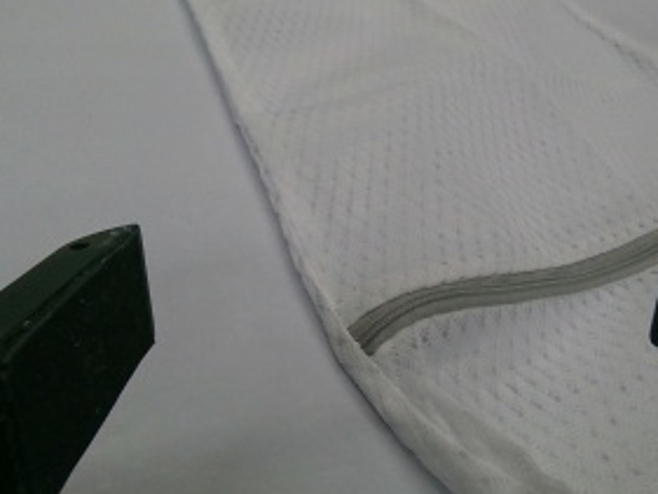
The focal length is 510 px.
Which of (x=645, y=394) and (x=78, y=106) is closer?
(x=645, y=394)

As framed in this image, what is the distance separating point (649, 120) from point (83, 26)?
305mm

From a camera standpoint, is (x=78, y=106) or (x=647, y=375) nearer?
(x=647, y=375)

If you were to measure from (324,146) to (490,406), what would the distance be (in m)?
0.124

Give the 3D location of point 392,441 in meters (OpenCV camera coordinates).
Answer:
(0.017, 0.053, 0.140)

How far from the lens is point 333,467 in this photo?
0.441 ft

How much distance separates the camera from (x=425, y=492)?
133 mm

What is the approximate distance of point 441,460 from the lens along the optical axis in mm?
137

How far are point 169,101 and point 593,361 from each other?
0.646 feet

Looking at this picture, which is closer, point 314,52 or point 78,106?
point 78,106

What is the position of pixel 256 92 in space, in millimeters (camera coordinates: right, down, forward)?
(-34, -72, 236)

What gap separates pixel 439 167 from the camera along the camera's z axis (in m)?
0.219

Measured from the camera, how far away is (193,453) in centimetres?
13.2

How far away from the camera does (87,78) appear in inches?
8.99

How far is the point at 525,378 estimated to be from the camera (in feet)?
0.517

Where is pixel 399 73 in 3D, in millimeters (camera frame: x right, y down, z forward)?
(37, -92, 266)

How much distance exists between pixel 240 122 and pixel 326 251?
0.258 ft

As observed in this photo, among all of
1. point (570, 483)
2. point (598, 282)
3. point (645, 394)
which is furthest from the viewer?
point (598, 282)

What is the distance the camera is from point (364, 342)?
0.516 feet

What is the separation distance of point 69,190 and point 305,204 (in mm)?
84

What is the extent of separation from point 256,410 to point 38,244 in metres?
0.091

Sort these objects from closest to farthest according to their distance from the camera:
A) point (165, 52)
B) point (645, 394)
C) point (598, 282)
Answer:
point (645, 394) < point (598, 282) < point (165, 52)

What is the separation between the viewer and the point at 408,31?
29.9 centimetres
